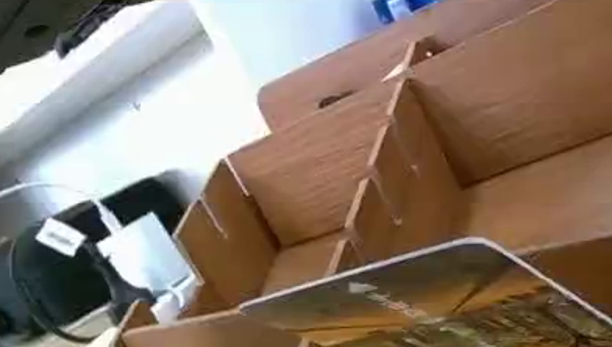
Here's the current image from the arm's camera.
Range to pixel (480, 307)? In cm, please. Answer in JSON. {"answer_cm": 11.3}
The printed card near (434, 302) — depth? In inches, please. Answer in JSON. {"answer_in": 4.5}
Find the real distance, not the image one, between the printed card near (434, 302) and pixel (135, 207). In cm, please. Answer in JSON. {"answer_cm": 76.7}
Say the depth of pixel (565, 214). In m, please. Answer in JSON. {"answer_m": 0.212}
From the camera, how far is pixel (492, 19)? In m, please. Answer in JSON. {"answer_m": 0.253}
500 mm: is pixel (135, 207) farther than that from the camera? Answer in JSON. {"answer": true}
